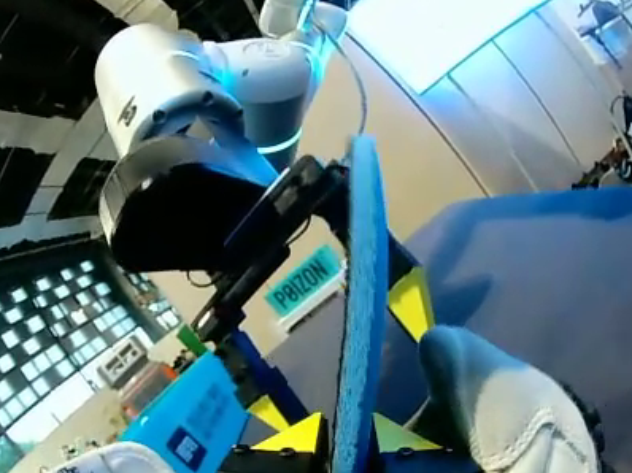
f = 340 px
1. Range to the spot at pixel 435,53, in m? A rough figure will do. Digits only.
1.54
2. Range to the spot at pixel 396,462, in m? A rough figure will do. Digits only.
0.07
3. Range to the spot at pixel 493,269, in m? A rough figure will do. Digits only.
0.37
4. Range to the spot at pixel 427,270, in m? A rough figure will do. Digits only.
0.55
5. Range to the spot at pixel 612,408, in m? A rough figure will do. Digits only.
0.11
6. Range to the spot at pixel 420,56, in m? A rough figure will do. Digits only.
1.61
